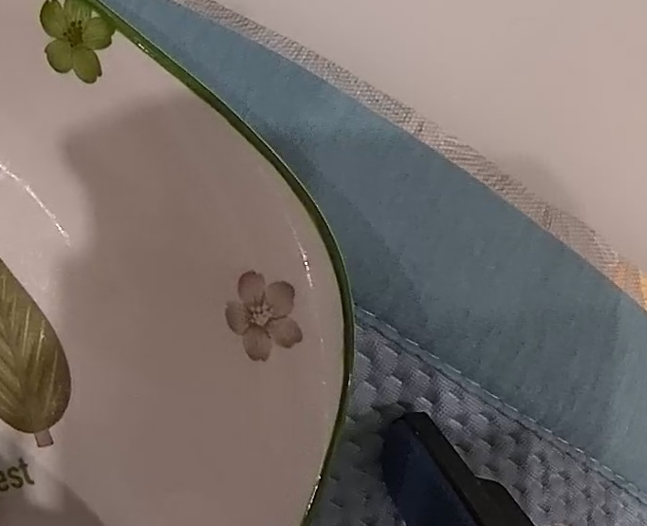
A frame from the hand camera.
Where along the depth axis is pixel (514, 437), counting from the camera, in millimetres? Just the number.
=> 112
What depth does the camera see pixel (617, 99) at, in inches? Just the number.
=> 5.2
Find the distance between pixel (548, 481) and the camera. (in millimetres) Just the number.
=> 112
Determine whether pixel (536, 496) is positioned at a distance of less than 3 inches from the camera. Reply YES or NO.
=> NO.
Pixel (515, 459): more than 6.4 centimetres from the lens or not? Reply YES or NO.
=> YES.
